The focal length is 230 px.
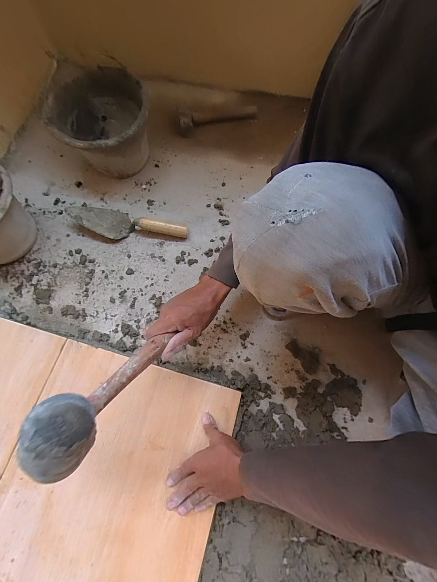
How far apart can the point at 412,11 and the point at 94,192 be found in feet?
2.374

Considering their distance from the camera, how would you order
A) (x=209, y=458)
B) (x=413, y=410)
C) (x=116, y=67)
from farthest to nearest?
1. (x=116, y=67)
2. (x=209, y=458)
3. (x=413, y=410)

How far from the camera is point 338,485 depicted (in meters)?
0.225

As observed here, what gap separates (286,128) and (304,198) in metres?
0.731

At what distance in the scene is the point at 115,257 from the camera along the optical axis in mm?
597

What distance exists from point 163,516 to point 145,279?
0.474 m

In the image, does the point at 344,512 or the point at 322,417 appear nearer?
the point at 344,512

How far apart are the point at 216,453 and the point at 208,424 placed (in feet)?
0.224

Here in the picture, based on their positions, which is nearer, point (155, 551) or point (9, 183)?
point (155, 551)

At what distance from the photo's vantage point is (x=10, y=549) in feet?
1.291

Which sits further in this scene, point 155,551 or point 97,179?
point 97,179

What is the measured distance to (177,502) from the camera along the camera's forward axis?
0.401 metres

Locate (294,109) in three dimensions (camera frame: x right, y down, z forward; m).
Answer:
(0.239, -0.573, 0.713)

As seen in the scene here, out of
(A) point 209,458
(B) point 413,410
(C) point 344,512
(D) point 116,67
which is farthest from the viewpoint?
(D) point 116,67

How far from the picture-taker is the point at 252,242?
175 millimetres

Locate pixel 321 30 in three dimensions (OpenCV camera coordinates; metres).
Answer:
(0.332, -0.843, 0.731)

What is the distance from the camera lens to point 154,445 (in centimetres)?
43.6

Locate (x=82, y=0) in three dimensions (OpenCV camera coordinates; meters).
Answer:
(-0.256, -0.547, 0.425)

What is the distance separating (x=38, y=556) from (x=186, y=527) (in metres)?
0.257

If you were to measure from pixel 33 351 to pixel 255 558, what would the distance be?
0.593m

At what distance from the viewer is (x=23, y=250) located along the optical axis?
0.596 m

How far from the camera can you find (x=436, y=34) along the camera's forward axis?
0.424 ft

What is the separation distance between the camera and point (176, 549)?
389 mm
